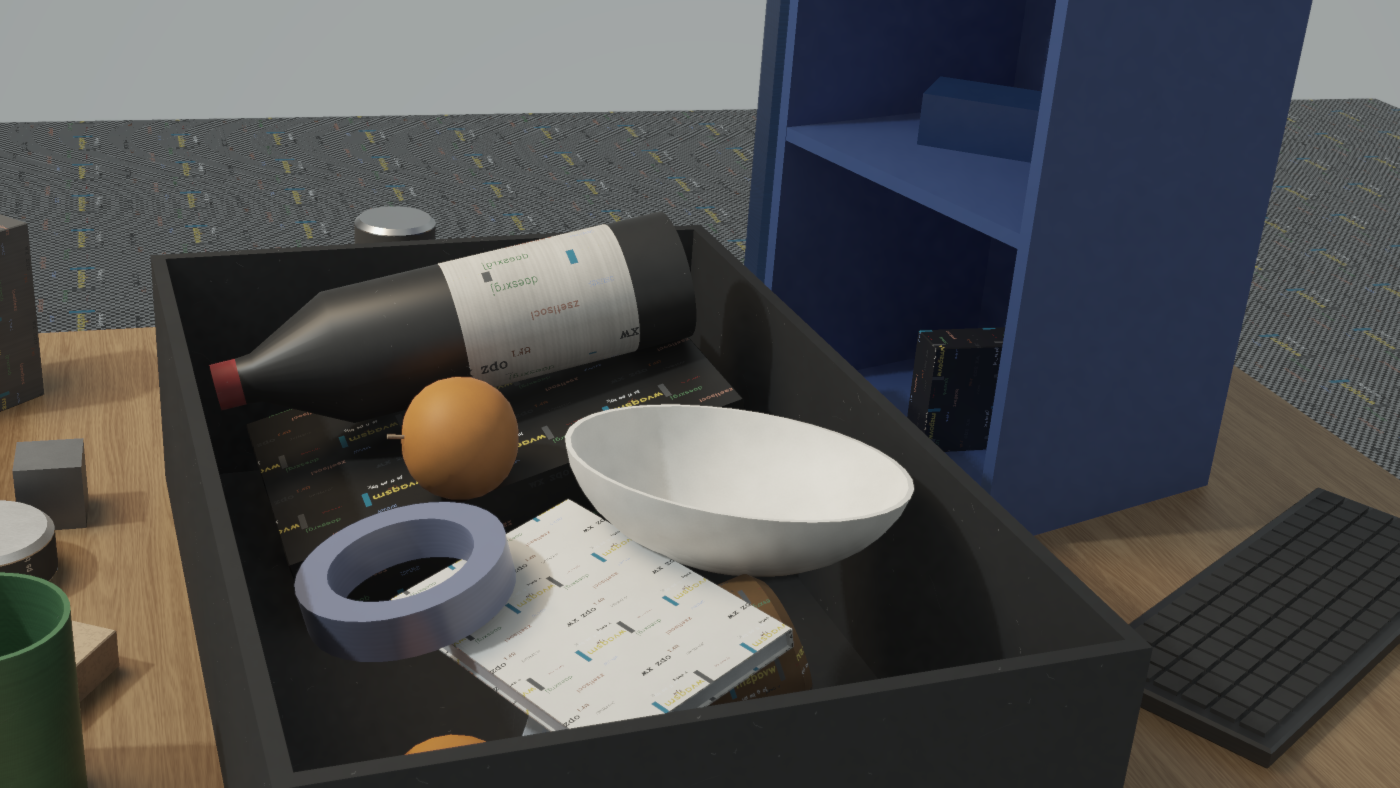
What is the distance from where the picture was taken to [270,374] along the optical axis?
1.08m

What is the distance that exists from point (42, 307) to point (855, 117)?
2.99 metres

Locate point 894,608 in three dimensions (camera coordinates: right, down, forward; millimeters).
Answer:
(116, 128, 1023)

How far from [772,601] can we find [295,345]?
1.275 ft

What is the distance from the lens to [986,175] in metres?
1.24

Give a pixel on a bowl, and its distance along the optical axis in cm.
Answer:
(737,482), 101.0 cm

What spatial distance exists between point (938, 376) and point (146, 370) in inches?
25.18

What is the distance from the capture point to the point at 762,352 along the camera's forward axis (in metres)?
1.18

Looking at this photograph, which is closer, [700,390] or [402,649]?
[402,649]

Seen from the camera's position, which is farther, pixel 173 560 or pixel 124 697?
pixel 173 560

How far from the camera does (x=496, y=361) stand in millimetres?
1101

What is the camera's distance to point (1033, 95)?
1308 mm

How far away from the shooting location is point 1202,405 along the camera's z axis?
1.29m

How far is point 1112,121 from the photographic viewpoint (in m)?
1.12

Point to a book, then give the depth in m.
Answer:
(609, 628), 0.842 m

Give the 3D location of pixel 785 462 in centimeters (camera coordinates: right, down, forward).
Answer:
(5.1, 4.1, 101.5)

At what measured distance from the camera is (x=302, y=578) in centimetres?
86.7

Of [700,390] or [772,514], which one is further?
[700,390]

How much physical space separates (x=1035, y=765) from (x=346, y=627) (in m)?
0.33
